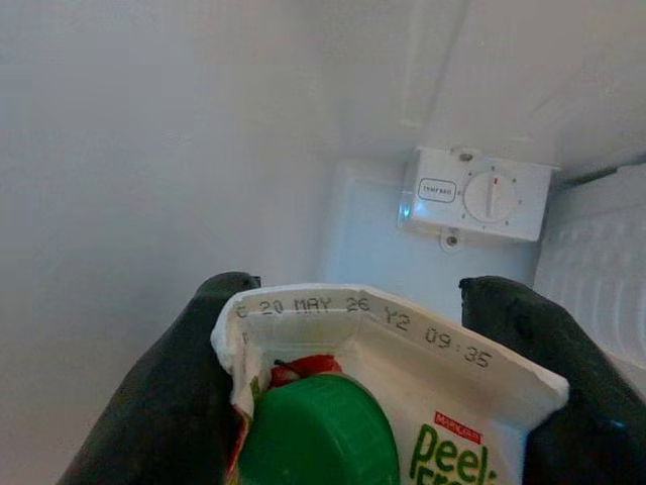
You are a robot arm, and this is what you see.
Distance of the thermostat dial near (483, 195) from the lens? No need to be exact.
It's roughly 26 cm from the lens.
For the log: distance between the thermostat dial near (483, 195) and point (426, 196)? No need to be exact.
Just about 4 cm.
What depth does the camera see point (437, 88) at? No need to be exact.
The camera is 19 cm from point (437, 88).
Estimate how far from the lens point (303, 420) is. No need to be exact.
Somewhere near 6 cm.
